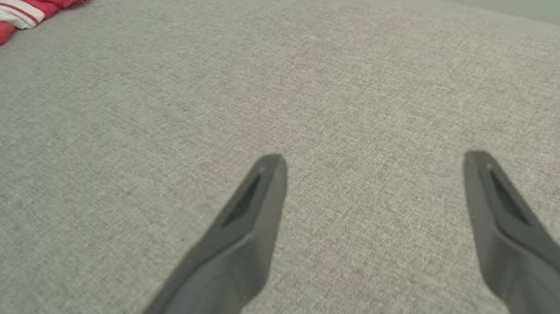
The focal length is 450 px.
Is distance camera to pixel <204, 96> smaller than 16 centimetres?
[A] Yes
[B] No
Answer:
[B]
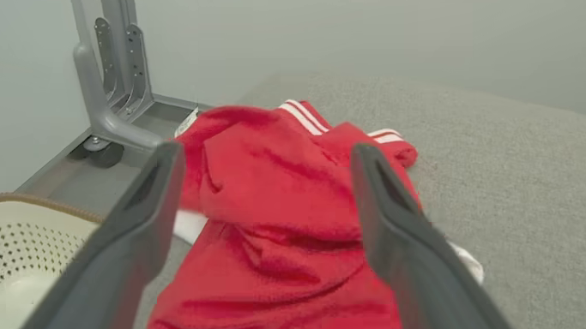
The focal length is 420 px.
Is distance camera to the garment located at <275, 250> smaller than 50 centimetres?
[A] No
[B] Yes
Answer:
[B]
